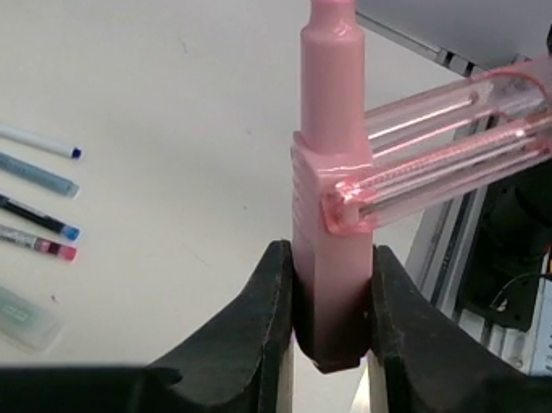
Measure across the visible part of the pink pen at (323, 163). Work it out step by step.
Real size: about 1.5 cm
Endpoints: (292, 163), (372, 163)
Size in pixels = 372 - 292 = 80 px
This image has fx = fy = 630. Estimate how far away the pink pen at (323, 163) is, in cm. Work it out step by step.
Distance from the camera = focal length * real size / size in pixels = 630 * 1.5 / 80 = 11.8 cm
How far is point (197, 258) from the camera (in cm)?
50.9
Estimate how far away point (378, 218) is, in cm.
11.2
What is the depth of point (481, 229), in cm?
61.1
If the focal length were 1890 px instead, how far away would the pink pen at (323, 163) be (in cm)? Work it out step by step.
Distance from the camera = focal length * real size / size in pixels = 1890 * 1.5 / 80 = 35.4 cm
